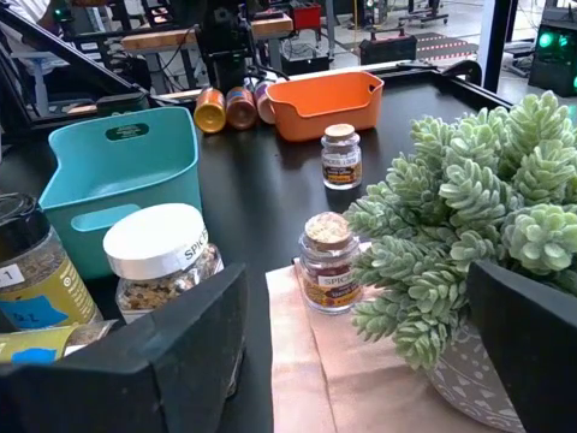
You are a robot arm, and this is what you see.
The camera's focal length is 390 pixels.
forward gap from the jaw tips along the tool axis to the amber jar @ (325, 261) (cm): 12
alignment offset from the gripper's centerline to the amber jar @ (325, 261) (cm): left 1 and down 6
